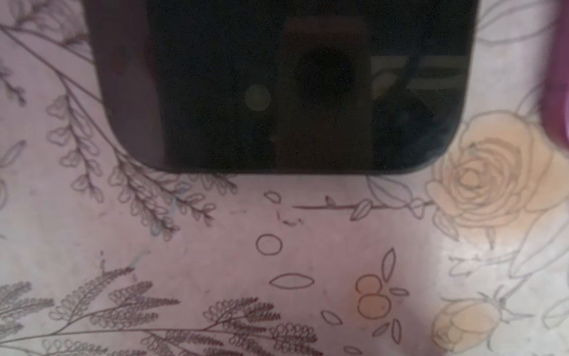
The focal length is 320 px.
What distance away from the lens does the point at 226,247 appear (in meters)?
0.082

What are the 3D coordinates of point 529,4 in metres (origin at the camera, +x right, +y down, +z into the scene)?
(0.049, -0.032, 0.062)

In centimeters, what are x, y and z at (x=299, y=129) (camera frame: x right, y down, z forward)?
(0.3, -0.9, 6.7)

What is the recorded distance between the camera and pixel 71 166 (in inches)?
3.20

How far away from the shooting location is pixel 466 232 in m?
0.074

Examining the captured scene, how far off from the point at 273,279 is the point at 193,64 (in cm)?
5.0

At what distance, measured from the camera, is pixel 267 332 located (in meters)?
0.087

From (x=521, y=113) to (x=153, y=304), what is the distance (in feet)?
0.330

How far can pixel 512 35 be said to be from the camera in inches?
2.52

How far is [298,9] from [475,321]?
0.275ft

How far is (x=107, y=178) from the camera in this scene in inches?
3.19

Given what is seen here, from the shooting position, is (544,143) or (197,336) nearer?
(544,143)

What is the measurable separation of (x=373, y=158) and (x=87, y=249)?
7.4 cm

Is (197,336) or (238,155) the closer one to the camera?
(238,155)

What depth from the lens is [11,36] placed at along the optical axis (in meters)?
0.076

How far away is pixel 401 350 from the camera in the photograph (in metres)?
0.084

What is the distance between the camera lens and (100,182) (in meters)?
0.082

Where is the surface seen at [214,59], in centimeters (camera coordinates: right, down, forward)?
(-1.3, -2.1, 6.6)

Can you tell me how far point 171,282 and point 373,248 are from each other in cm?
5.3

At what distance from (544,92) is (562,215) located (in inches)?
1.12

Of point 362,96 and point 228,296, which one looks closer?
point 362,96
